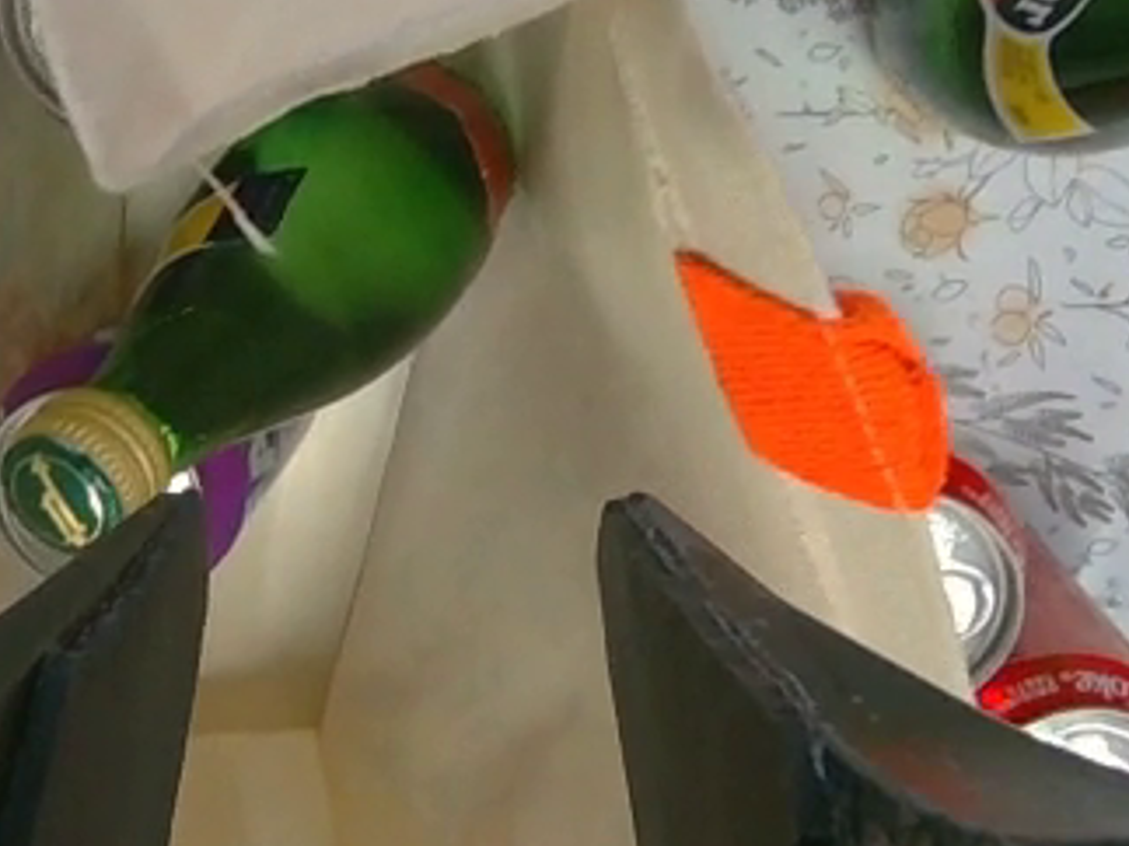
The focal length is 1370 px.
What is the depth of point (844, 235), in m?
0.401
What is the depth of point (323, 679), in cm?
43.5
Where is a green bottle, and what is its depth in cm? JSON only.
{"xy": [288, 267], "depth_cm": 29.3}
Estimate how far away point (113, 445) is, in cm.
24.5
